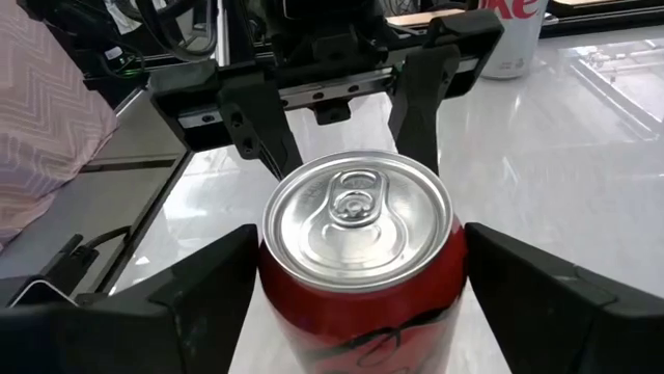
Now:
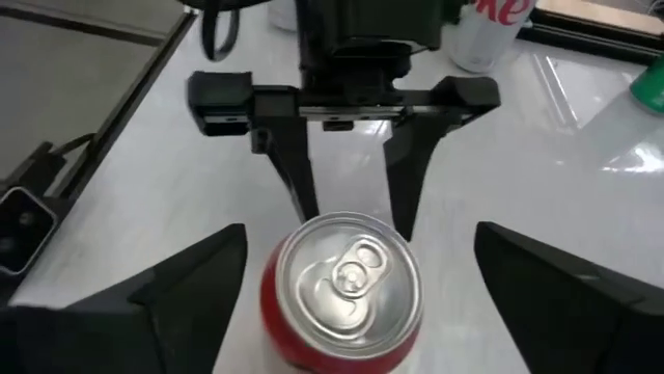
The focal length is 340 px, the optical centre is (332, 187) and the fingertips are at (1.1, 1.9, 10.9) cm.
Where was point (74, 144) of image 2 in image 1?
[107, 236]
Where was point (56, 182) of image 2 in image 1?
[90, 277]
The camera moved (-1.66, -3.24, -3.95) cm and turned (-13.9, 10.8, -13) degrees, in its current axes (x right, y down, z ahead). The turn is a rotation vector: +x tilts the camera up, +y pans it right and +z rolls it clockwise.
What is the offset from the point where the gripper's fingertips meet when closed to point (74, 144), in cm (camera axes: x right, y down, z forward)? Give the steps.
Same point in image 1: (107, 236)
Lens distortion: small
Without the rotation = (107, 236) rotated by (13.9, -10.8, 13) degrees = (0, 85)
Disparity in x = 0 - 74 = -74 px
Pixels from centre = 0 - 332 = -332 px
Depth = (focal length × move right - pixels from centre × move ahead) / disparity = (340 × (-1.66) - (-332) × (-3.95)) / (-74) = (-564.4 - 1311.4) / (-74) = -1875.8 / (-74) = 25.3 cm
Right of the camera ≈ -19.5 cm
Down from the camera ≈ -3.2 cm
Offset = (right, down, depth) - fingertips = (-19.5, -3.2, 25.3) - (1.1, 1.9, 10.9) = (-20.6, -5.1, 14.4) cm
If I closed now, would that point be between the fingertips? no
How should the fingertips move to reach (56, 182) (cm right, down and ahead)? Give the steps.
Same point in image 1: (90, 277)
Lens distortion: small
Without the rotation = (90, 277) rotated by (13.9, -10.8, 13) degrees = (-25, 128)
Disparity in x = -25 - 56 = -81 px
Pixels from centre = -25 - 332 = -357 px
Depth = (focal length × move right - pixels from centre × move ahead) / disparity = (340 × (-1.66) - (-357) × (-3.95)) / (-81) = (-564.4 - 1410.15) / (-81) = -1974.55 / (-81) = 24.4 cm
Right of the camera ≈ -20.1 cm
Down from the camera ≈ -0.3 cm
Offset = (right, down, depth) - fingertips = (-20.1, -0.3, 24.4) - (1.1, 1.9, 10.9) = (-21.2, -2.2, 13.5) cm
If I closed now, would that point be between the fingertips? no
